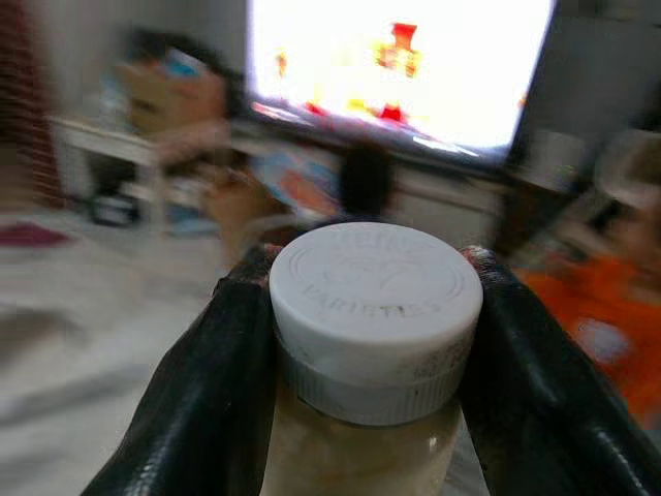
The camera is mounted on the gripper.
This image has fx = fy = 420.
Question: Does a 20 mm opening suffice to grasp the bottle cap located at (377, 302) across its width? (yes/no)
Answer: no

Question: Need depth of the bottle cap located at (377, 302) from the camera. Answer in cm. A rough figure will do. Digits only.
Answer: 7

